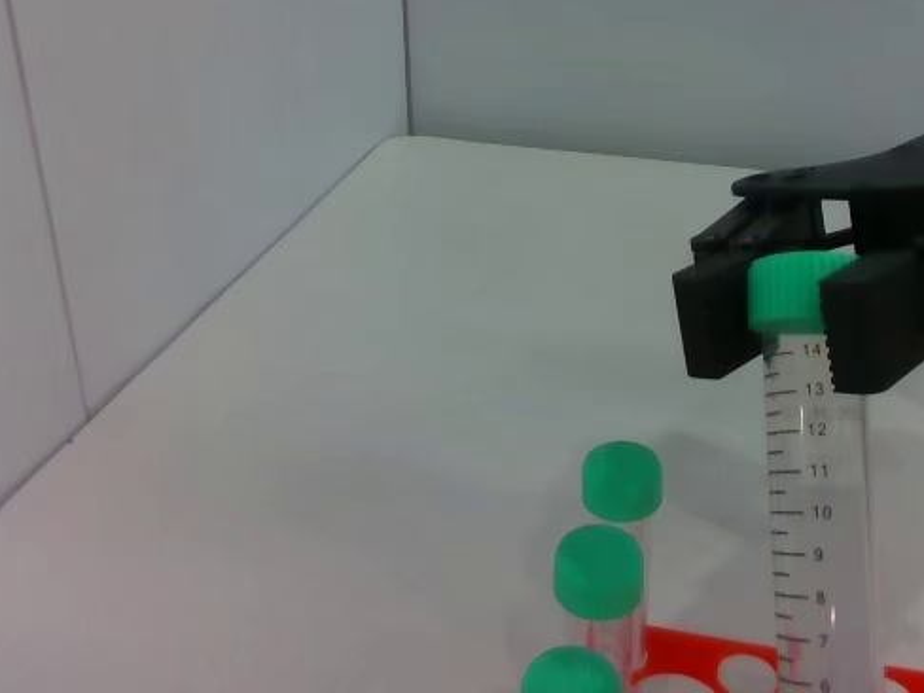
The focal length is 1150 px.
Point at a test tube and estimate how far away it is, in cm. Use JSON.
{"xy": [597, 561], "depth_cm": 26.3}
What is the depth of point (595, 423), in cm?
51.0
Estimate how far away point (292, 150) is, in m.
0.656
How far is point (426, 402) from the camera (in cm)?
51.9
